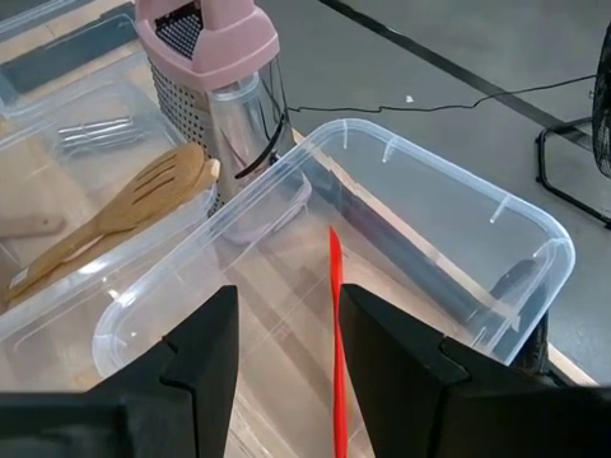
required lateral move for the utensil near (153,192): left
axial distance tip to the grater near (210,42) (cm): 20.2
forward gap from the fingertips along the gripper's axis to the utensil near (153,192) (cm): 20.4
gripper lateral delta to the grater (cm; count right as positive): -4.1
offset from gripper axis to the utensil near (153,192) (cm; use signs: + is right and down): (-8.9, 2.7)
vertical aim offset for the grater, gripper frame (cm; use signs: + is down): -7.6
